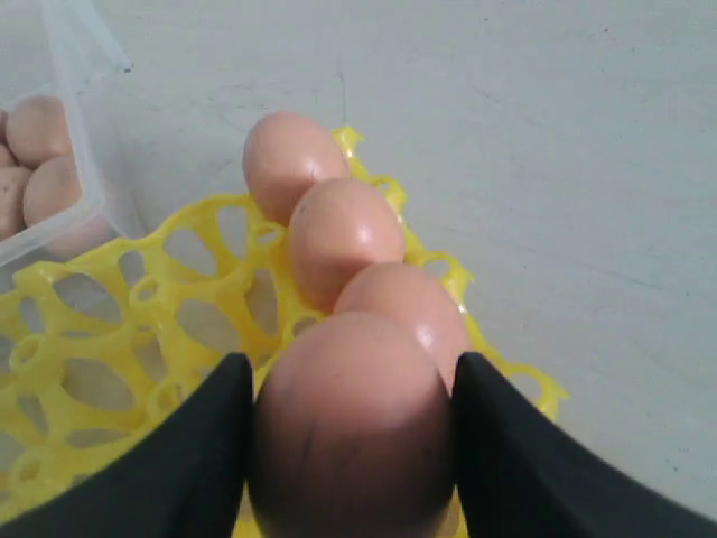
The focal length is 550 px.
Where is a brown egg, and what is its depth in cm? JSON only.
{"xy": [352, 460], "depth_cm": 9.2}
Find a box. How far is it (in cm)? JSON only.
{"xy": [61, 50], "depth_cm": 32.4}
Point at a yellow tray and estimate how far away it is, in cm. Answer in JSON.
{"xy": [85, 391], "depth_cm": 24.5}
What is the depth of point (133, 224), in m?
0.291
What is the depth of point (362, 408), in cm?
9.5
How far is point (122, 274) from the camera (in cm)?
25.3
